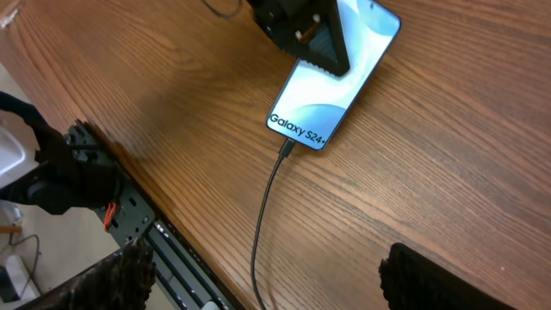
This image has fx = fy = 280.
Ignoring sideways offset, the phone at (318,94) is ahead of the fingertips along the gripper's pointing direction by 219 mm.
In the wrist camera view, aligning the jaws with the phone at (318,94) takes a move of 46 mm right and 7 mm up.
